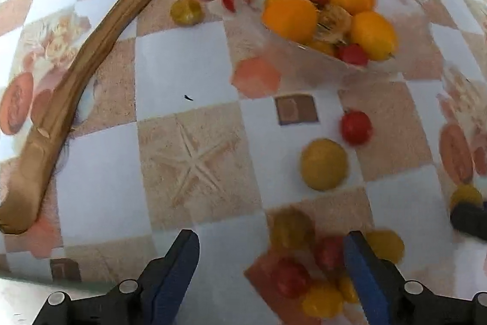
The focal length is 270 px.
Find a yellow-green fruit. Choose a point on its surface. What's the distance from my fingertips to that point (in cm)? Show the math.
Where the fingertips would meet: pixel (269, 234), depth ≈ 13.1 cm
Yellow-green fruit: pixel (323, 159), depth ≈ 13.4 cm
Forward = object depth − fingertip depth = 13.4 − 13.1 = 0.3 cm
Right of the fingertips ≈ 2.8 cm
Down from the fingertips ≈ -3.8 cm
Total distance = √(forward² + right² + down²) = √(0.3² + 2.8² + (-3.8)²) = 4.7 cm
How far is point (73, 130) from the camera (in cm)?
13.4
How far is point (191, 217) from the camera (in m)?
0.136
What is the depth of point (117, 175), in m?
0.134
